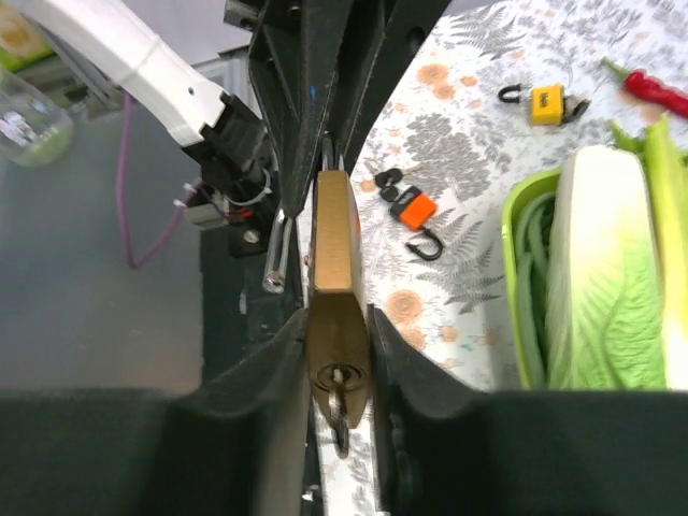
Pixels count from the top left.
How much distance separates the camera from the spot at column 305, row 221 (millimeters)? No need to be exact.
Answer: 552 millimetres
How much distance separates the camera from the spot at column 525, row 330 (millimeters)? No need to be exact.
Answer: 349 millimetres
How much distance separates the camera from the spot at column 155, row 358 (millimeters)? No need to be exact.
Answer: 513 millimetres
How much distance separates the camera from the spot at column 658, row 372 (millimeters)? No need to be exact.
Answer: 283 millimetres
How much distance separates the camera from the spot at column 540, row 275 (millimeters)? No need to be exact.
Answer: 379 millimetres
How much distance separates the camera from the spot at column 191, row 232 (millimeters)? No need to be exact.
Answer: 585 millimetres
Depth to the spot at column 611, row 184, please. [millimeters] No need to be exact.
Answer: 349 millimetres
